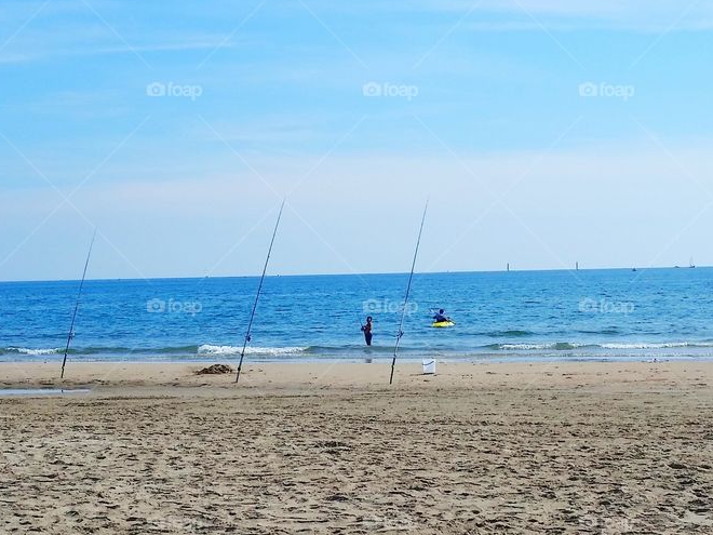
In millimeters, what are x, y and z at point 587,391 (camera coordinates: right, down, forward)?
(4461, 2404, 17652)

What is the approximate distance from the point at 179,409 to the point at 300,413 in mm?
2336

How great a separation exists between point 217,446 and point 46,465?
198cm

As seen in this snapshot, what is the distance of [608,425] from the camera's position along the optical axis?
12.3 meters

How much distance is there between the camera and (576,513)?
7.73 m

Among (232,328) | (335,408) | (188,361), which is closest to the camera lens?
(335,408)

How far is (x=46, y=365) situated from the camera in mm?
27656

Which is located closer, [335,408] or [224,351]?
[335,408]

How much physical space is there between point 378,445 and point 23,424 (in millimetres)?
5528

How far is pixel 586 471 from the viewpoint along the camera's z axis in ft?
30.5

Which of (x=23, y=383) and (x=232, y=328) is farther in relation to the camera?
(x=232, y=328)

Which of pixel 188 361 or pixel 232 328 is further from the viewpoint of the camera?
pixel 232 328

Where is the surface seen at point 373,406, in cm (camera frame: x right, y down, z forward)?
(28, 230, 1511)

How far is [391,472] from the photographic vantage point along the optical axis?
373 inches

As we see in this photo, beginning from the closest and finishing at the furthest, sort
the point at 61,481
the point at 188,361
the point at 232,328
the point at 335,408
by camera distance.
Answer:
the point at 61,481 → the point at 335,408 → the point at 188,361 → the point at 232,328

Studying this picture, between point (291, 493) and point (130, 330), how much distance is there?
143 feet

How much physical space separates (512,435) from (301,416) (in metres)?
3.49

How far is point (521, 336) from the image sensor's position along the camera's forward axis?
135ft

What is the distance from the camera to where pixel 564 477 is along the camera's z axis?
905cm

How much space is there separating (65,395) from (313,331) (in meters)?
28.7

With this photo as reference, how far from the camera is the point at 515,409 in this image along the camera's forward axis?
47.4 ft

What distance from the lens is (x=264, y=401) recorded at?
1622 centimetres

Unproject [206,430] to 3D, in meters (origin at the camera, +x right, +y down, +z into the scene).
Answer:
(-2.02, 2.20, 12.38)
